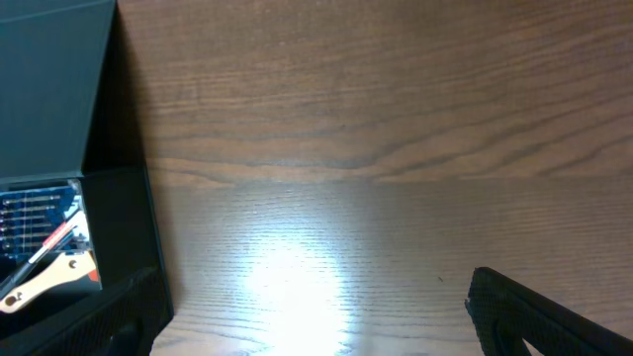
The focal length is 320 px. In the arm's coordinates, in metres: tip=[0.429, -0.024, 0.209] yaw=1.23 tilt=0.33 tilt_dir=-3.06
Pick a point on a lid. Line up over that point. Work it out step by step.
Lid: at (53, 30)
Spot straight below the gripper: (346, 183)
Offset right in the image ≈ -0.294 m
Offset up in the image ≈ 0.150 m
Image right, in the arm's axes = (cos(yaw), sin(yaw)) = (cos(1.23), sin(1.23)) = (0.334, 0.942)
Image up, in the arm's axes = (-sin(yaw), cos(yaw)) = (-0.942, 0.334)
Move = offset right × image right + offset up × image up = -0.294 × (0.334, 0.942) + 0.150 × (-0.942, 0.334) = (-0.239, -0.227) m
New position = tip + move = (0.429, -0.024) + (-0.239, -0.227) = (0.190, -0.251) m
Length of the move = √((-0.239)² + (-0.227)²) = 0.330 m
Lined up already (within 0.02 m)? 0.330 ≥ 0.02, so no
